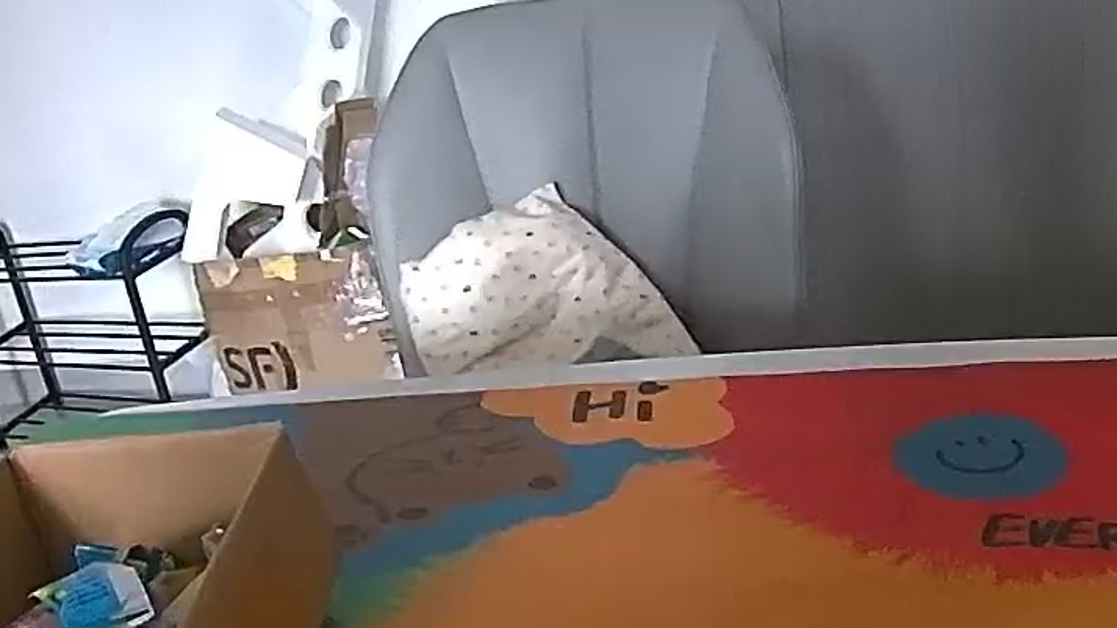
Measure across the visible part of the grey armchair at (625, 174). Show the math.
Physical size ≈ 45.7 cm
Endpoints: (368, 192), (800, 162)
Size in the image = √((800 - 368)² + (192 - 162)²) = 433 px
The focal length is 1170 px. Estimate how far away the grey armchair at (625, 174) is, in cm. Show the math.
Distance from the camera = focal length × physical size / size in the image = 1170 × 45.7 / 433 = 123.5 cm
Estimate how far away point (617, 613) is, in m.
0.524
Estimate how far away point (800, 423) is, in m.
0.647
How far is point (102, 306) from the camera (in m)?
2.511
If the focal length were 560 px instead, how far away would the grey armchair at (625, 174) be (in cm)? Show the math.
Distance from the camera = focal length × physical size / size in the image = 560 × 45.7 / 433 = 59.1 cm
